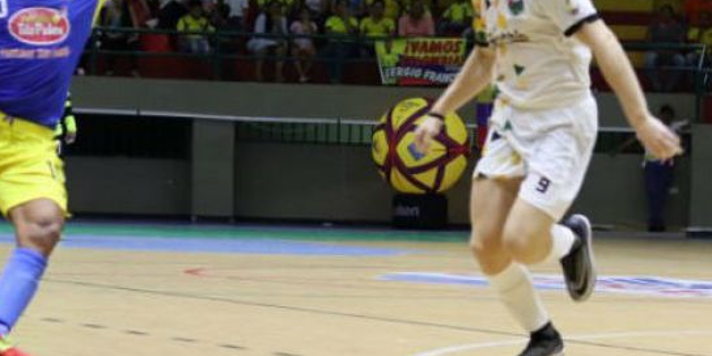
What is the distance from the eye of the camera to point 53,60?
29.9ft

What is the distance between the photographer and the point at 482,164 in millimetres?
9278

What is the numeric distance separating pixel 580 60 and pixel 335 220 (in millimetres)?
21745

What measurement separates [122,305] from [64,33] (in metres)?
3.88

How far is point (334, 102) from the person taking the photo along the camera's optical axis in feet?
97.6

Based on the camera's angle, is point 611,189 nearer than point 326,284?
No

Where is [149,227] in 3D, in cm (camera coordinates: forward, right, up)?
(2738, -275, -66)

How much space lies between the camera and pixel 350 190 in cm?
3086

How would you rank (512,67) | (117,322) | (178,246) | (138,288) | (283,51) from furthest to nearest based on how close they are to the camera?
(283,51) > (178,246) > (138,288) > (117,322) > (512,67)

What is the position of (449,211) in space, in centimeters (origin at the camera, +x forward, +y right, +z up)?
(3091, 139, -50)

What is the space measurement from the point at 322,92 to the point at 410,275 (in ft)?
40.5

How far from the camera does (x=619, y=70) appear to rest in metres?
8.62

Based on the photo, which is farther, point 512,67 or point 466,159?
point 466,159

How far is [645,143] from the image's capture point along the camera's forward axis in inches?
331

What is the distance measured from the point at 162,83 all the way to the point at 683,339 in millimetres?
18199

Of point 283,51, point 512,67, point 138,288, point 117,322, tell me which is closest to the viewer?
point 512,67

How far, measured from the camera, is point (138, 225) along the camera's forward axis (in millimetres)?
27693

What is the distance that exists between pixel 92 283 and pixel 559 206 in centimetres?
655

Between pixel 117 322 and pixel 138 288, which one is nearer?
pixel 117 322

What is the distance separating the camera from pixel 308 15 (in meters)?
29.8

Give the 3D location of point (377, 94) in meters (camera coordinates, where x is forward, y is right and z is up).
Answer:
(29.76, 0.31, 1.20)

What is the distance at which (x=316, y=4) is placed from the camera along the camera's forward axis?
2994cm

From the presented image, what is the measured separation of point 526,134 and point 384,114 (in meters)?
20.7
